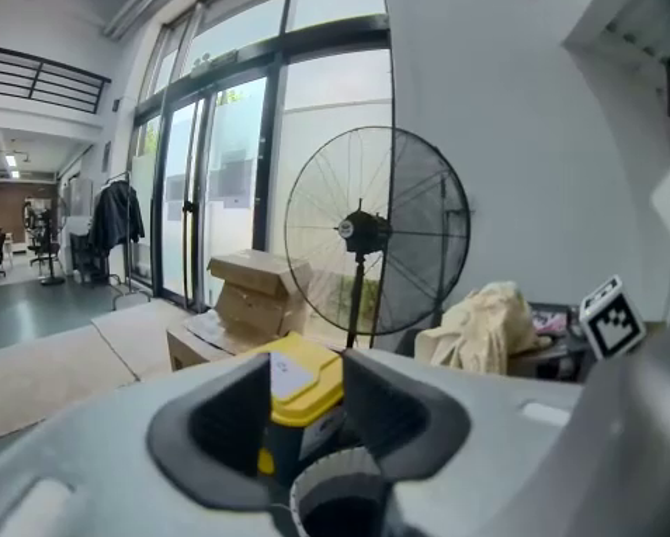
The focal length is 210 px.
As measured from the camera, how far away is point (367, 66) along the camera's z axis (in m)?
1.190

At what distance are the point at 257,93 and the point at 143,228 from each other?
213.7 centimetres

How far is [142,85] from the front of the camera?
1.672 m

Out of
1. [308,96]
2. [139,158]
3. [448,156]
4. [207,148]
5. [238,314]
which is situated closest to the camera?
[448,156]

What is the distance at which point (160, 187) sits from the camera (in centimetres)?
185.9

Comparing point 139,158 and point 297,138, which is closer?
point 297,138

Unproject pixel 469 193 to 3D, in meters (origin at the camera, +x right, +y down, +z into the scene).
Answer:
(0.664, -0.347, 0.932)

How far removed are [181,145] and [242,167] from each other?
1.006 metres

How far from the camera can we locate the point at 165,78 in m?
1.623

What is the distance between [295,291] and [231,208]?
104.6 cm

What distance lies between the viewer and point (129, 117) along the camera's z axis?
1732 millimetres

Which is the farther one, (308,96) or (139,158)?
(139,158)

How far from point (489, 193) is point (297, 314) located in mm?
1204

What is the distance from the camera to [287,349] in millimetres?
829

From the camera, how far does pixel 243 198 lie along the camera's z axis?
5.238 feet

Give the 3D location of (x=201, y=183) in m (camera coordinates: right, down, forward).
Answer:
(-1.254, -0.806, 1.663)

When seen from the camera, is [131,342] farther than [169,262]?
No

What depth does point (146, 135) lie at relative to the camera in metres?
1.864

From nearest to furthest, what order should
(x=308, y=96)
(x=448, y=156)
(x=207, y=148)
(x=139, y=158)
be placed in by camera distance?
(x=448, y=156)
(x=308, y=96)
(x=207, y=148)
(x=139, y=158)

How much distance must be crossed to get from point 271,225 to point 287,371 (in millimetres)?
1175

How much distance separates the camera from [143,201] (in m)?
1.982

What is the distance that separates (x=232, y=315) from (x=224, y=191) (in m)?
1.155

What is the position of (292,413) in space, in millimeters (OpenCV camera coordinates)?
(-107, 421, 545)
